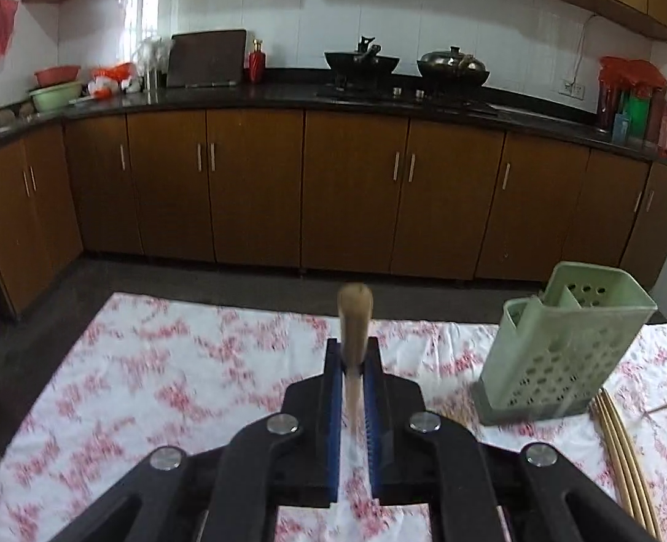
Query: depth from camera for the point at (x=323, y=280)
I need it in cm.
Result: 158.2 cm
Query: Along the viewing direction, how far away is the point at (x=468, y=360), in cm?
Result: 36.8 cm
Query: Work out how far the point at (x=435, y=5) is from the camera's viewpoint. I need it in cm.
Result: 140.7 cm
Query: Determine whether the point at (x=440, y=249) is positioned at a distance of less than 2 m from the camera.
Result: yes
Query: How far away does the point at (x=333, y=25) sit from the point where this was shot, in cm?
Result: 150.0 cm
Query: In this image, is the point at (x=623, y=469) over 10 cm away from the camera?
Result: yes
